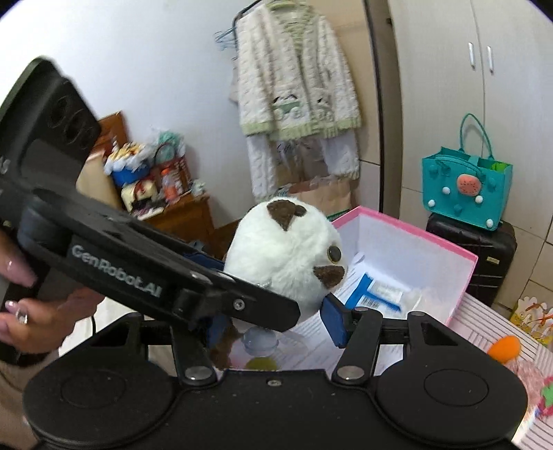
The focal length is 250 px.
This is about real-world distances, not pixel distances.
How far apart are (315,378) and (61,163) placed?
0.567 feet

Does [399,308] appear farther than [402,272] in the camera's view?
No

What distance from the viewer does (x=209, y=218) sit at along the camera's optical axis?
4.275ft

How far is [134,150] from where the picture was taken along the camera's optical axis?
3.679ft

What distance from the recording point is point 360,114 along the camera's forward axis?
112.3 centimetres

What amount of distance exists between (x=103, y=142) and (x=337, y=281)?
4.874 feet

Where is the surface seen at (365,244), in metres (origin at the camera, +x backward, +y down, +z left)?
(-0.413, 0.006, -0.153)

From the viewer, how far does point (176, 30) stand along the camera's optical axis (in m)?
1.031

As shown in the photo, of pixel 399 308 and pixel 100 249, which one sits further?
pixel 399 308

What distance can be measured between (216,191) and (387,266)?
1414 millimetres

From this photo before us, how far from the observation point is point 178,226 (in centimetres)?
121.8

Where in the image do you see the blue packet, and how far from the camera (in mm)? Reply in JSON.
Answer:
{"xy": [374, 295], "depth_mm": 348}

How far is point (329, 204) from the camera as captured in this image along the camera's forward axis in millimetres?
1251

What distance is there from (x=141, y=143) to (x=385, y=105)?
130.0 cm

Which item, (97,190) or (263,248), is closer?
(263,248)

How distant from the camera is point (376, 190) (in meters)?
1.282

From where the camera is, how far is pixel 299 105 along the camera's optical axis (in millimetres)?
953

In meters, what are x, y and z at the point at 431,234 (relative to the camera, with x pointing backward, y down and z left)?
(-0.299, -0.009, -0.211)
